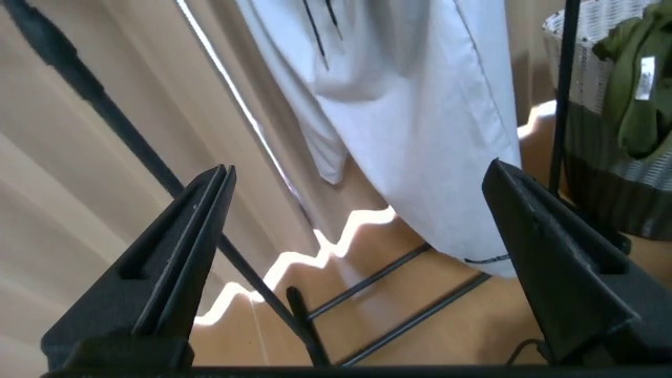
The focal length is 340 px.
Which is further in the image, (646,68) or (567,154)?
(567,154)

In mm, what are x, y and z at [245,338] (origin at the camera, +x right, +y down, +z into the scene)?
(-230, 388, 883)

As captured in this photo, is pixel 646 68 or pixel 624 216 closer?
pixel 646 68

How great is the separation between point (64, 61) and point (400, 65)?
1.232 ft

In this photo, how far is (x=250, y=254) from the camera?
2.918 feet

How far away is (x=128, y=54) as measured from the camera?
55.8 centimetres

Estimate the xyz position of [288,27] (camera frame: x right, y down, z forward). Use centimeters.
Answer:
(-6.6, -23.5, 49.4)

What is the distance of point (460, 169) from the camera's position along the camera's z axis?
0.439m

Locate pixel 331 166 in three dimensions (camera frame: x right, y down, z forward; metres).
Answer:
(-0.005, -0.049, 0.724)

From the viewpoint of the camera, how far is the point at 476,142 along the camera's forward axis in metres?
0.405

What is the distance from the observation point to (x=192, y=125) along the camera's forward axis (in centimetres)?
65.7

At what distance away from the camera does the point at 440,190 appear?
18.89 inches

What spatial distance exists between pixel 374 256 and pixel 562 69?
0.604 metres

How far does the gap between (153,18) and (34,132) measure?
0.269m

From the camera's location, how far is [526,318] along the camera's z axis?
2.375ft

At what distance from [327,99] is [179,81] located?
28.2cm

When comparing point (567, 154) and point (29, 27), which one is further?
point (567, 154)

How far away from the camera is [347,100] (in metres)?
0.504

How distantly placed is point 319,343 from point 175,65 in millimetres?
671

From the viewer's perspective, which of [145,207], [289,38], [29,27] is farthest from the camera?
[145,207]

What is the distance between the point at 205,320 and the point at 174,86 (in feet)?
2.180

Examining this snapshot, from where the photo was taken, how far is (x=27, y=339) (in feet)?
2.473

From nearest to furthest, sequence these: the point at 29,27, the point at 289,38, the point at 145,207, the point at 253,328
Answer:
the point at 29,27
the point at 289,38
the point at 145,207
the point at 253,328
